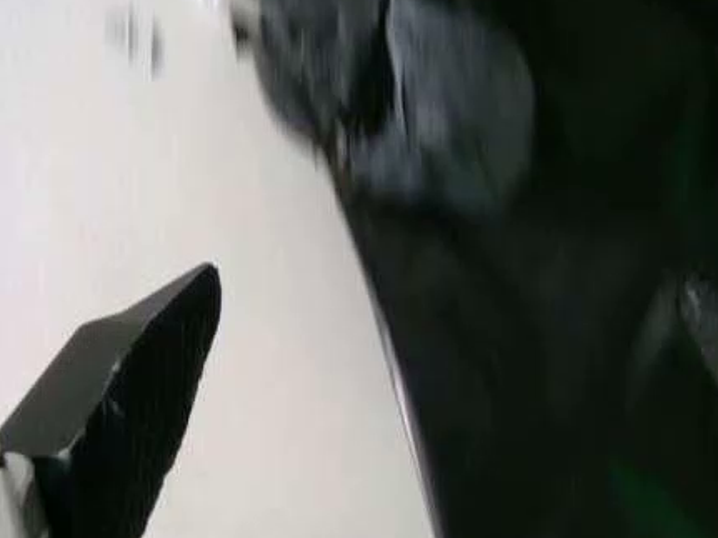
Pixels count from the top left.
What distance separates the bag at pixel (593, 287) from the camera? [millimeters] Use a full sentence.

The z-distance from the camera to the bag at pixel (593, 287) is 191 mm.

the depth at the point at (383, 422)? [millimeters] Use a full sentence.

The point at (383, 422) sits 329 mm from the camera.

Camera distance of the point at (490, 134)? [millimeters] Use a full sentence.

Along the camera's viewing axis, the point at (490, 134) is 185 mm out.

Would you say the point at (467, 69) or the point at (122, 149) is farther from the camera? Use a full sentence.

Of the point at (467, 69) and the point at (122, 149), the one with the larger depth is the point at (122, 149).

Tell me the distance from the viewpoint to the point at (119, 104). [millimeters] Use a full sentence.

Relative to the camera, the point at (119, 104) sits at a depth of 289 mm.

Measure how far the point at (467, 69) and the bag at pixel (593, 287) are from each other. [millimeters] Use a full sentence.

The bag at pixel (593, 287) lies at a distance from the point at (467, 69) of about 75 mm.

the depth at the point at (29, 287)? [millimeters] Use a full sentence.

The distance from the camera to the point at (29, 287) comes out to 383 mm.

